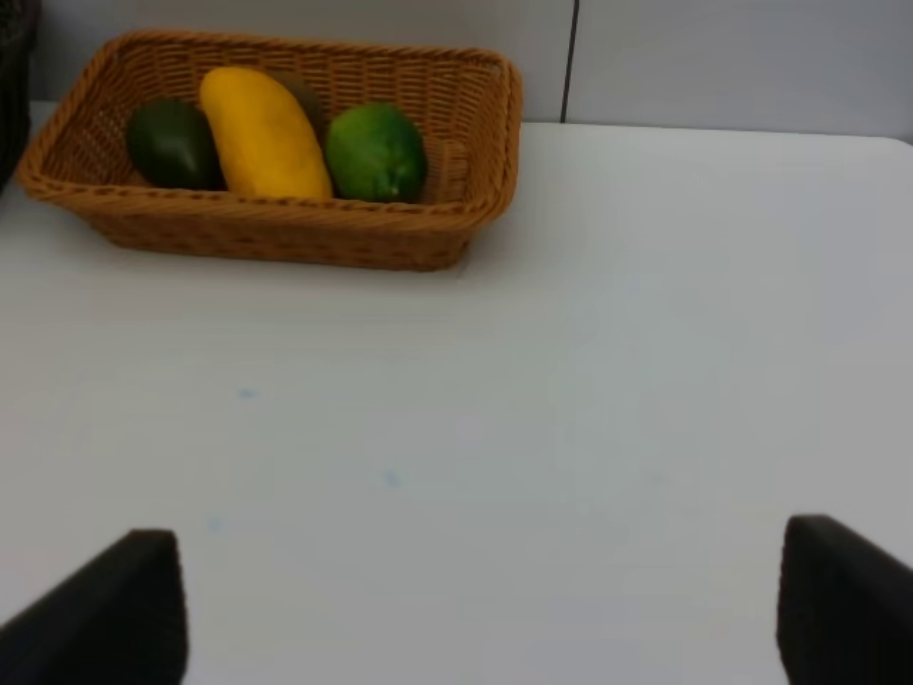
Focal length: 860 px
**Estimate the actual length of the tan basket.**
approximately 11.1 inches

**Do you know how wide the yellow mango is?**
approximately 2.3 inches

